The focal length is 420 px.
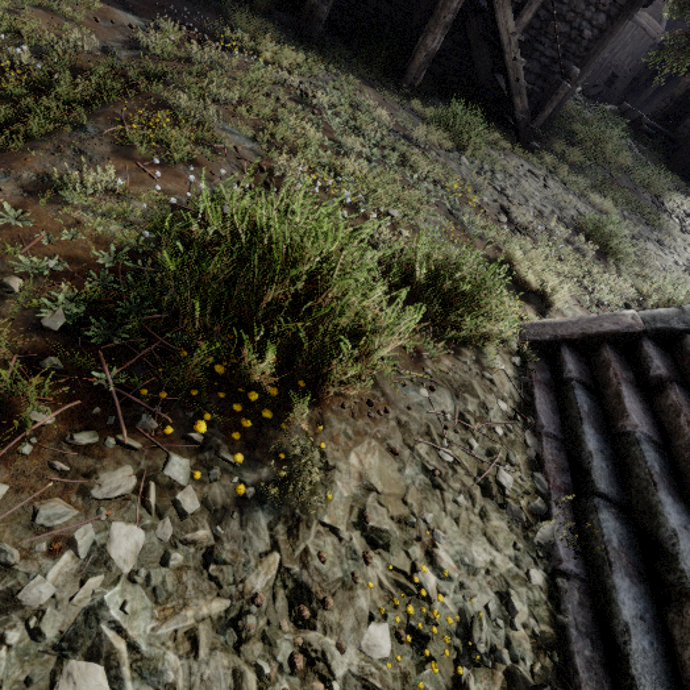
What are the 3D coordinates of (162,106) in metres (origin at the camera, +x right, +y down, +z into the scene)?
(-1.89, -2.46, 4.21)

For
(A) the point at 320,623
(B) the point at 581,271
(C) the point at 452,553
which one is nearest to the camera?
(A) the point at 320,623

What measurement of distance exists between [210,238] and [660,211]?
45.7 feet

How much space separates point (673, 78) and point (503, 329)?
48834mm

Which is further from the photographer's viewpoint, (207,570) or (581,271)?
(581,271)

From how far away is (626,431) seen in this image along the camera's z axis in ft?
11.1

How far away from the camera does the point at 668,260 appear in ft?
33.9

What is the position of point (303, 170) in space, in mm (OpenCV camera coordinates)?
(-455, -1866, 4467)

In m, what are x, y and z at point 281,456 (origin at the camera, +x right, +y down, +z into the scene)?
(-0.34, 0.58, 2.20)

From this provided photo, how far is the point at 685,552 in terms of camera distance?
2.61 metres

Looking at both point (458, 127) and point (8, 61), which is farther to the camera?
point (458, 127)

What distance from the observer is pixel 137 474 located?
1.90 meters

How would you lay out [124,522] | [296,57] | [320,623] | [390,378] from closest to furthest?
[124,522] < [320,623] < [390,378] < [296,57]

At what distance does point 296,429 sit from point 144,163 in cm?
259

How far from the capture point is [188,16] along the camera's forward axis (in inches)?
270

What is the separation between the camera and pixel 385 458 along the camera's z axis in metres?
2.64

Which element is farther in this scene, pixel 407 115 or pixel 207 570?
pixel 407 115

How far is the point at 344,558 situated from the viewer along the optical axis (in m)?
2.12

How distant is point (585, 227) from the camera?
820 cm

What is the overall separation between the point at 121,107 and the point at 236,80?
2.05 metres

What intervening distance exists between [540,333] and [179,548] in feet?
12.5

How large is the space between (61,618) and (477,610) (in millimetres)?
1956

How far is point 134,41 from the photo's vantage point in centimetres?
557
